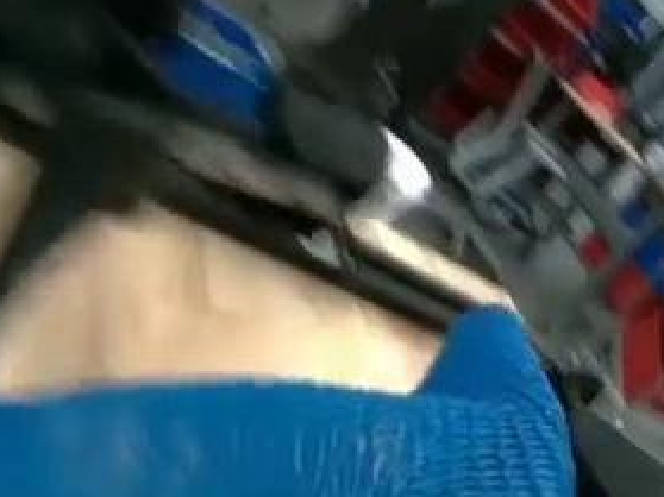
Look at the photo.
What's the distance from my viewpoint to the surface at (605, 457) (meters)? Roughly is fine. Close to 0.08 meters.
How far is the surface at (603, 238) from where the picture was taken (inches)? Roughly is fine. About 139 inches from the camera.
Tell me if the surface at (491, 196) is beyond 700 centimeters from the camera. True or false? false
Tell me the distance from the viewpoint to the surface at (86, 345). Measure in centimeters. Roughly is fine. 43 centimeters.
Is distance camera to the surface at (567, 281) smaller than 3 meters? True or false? false
